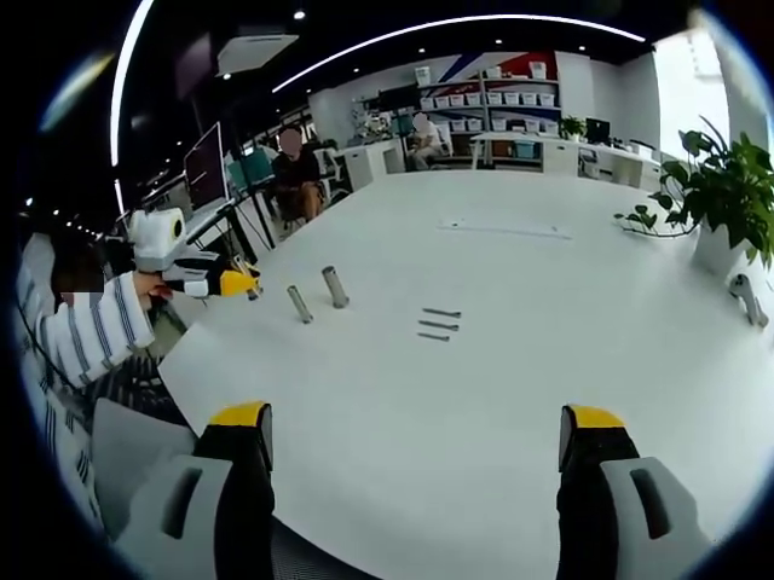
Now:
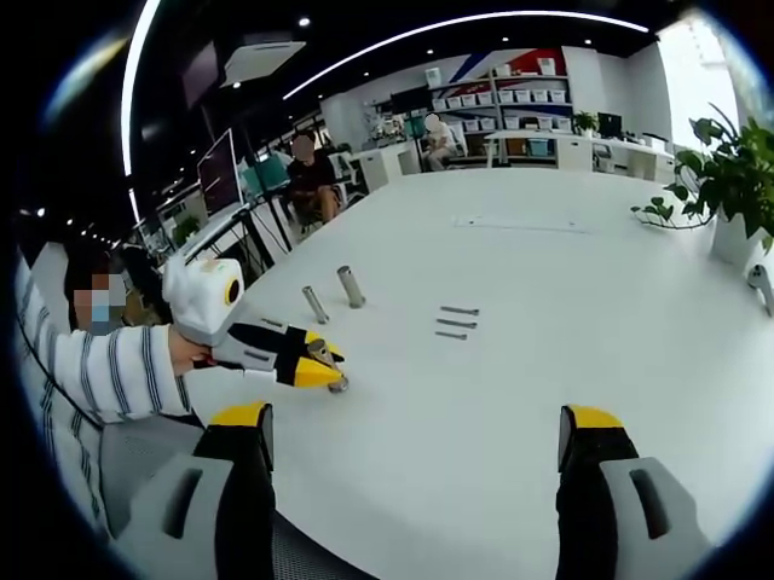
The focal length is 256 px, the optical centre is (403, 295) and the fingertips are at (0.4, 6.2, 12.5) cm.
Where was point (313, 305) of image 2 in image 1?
[298, 304]
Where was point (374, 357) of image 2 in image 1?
[359, 356]
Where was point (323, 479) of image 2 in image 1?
[314, 476]
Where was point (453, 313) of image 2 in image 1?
[435, 314]
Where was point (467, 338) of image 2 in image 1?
[449, 340]
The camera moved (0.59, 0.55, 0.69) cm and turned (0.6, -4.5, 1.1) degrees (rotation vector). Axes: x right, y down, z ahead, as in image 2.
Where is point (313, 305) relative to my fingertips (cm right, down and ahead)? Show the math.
In image 1: (298, 304)
Lens distortion: small
Without the rotation = (298, 304) rotated by (-0.6, 4.5, -1.1) degrees = (321, 308)
Disparity in x = 321 - 313 = 8 px, too small to triangulate
Depth ≈ 35.0 cm
Right of the camera ≈ -12.8 cm
Down from the camera ≈ 1.4 cm
Offset = (right, down, depth) - fingertips = (-12.8, 1.4, 35.0) - (0.4, 6.2, 12.5) = (-13.2, -4.8, 22.5) cm
Would the fingertips close on that exact spot? no
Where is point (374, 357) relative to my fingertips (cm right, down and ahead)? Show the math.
In image 1: (359, 356)
Lens distortion: small
Without the rotation = (359, 356) rotated by (-0.6, 4.5, -1.1) degrees = (381, 359)
Disparity in x = 381 - 374 = 7 px, too small to triangulate
Depth ≈ 29.6 cm
Right of the camera ≈ -3.5 cm
Down from the camera ≈ 7.4 cm
Offset = (right, down, depth) - fingertips = (-3.5, 7.4, 29.6) - (0.4, 6.2, 12.5) = (-3.9, 1.2, 17.1) cm
Would the fingertips close on that exact spot? no
